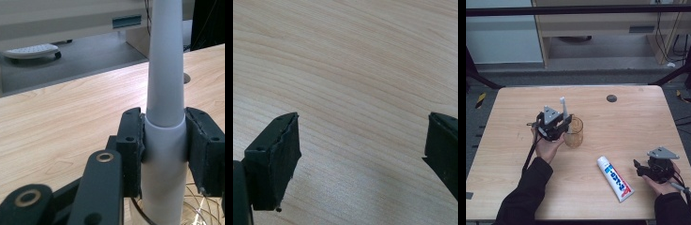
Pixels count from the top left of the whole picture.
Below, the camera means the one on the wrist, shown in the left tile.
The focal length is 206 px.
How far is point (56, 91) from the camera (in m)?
0.358
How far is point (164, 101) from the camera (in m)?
0.087
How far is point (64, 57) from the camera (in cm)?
167.5
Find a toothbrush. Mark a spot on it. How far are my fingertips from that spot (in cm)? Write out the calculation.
Where the fingertips would meet: at (159, 127), depth ≈ 11.4 cm
Toothbrush: at (164, 123), depth ≈ 8.9 cm
Ahead = object depth - fingertip depth = 8.9 - 11.4 = -2.5 cm
Right of the fingertips ≈ 0.0 cm
Down from the fingertips ≈ -0.3 cm
Total distance = √(ahead² + right² + down²) = √((-2.5)² + 0.0² + (-0.3)²) = 2.5 cm
